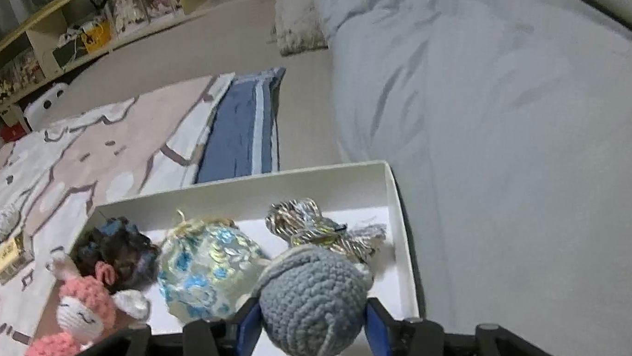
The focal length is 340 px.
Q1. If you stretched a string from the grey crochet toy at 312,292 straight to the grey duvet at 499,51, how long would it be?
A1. 21.9 cm

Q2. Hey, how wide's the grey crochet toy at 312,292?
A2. 4.3 cm

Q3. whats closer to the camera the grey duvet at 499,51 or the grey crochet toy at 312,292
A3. the grey crochet toy

